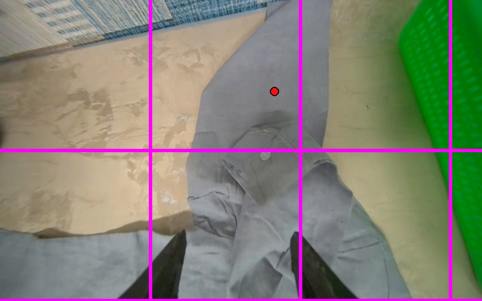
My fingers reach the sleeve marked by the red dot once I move 2.0 inches to the right, 2.0 inches up and 6.8 inches forward.
